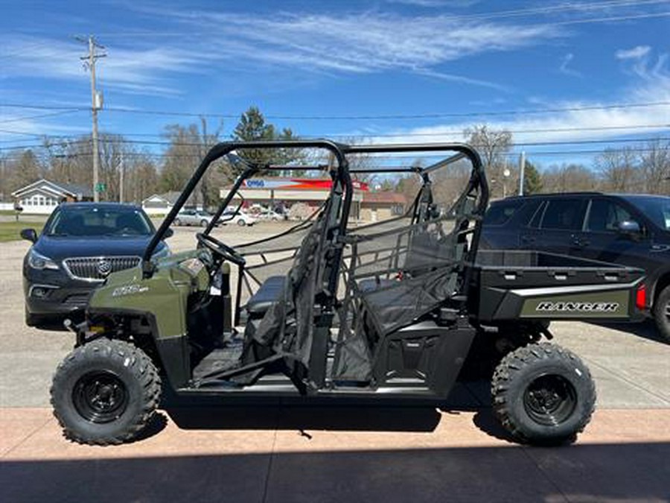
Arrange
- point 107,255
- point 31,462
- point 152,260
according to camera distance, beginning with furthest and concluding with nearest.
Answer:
1. point 107,255
2. point 152,260
3. point 31,462

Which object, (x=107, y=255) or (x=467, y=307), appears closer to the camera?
(x=467, y=307)

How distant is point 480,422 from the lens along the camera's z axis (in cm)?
437

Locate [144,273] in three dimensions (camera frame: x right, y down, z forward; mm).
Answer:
(-1326, 151, 3941)

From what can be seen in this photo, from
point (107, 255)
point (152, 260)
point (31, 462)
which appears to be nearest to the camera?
point (31, 462)

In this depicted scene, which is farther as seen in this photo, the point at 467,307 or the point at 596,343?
the point at 596,343

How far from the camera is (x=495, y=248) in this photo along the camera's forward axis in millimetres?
9211

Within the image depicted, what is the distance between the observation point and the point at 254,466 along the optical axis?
3.58 metres

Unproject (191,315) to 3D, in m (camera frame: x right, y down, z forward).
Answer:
(-1.07, 0.48, 4.23)

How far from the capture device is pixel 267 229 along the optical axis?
6.62 m

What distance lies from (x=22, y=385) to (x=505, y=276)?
424cm

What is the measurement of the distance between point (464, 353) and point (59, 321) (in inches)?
230

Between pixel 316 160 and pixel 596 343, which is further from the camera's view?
pixel 596 343

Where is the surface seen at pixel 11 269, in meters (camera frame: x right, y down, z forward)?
(-7.84, 0.43, 13.70)

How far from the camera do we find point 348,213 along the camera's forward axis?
12.4ft

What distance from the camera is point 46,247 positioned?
6934 mm

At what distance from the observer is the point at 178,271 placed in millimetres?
4062

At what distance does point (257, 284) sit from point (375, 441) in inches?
73.2

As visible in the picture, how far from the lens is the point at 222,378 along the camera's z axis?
387cm

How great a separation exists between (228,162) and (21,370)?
3.02 meters

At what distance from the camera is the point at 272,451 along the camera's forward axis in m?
3.79

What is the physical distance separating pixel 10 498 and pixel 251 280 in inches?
102

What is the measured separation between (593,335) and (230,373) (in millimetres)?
5370
